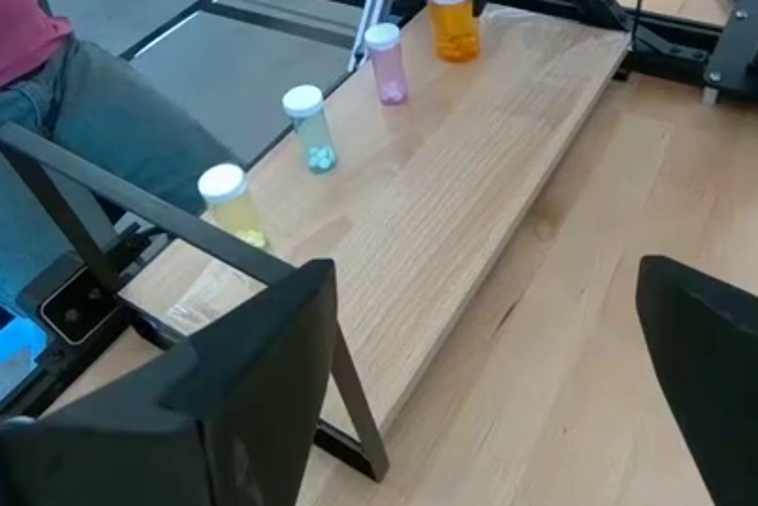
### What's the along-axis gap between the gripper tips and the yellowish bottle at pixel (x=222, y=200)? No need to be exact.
Roughly 9 inches

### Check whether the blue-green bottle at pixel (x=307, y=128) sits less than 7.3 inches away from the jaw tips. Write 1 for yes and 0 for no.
0

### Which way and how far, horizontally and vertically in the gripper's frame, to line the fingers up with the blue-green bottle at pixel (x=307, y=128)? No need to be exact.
4 inches to the left; 2 inches down

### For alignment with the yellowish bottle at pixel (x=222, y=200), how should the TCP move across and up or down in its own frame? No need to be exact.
6 inches to the left; 3 inches down

